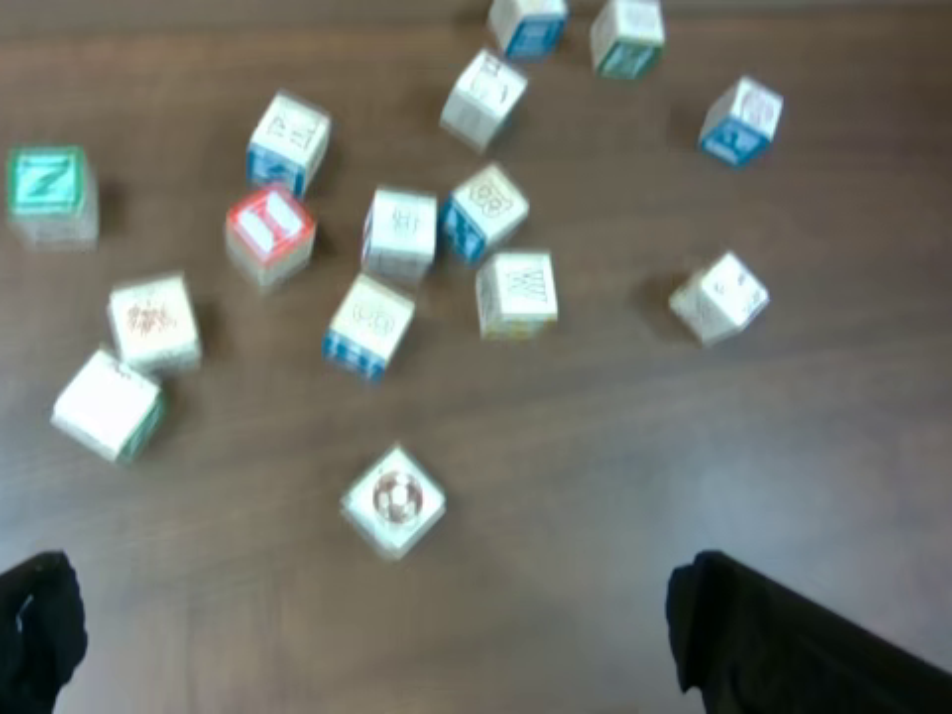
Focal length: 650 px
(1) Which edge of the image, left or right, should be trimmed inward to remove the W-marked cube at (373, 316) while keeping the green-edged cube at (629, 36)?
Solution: left
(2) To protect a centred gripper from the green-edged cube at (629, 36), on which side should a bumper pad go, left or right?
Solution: right
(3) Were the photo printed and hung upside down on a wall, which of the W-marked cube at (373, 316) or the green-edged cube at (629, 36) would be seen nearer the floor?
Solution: the green-edged cube
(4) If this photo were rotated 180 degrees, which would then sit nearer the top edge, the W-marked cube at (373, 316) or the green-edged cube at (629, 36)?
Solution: the W-marked cube
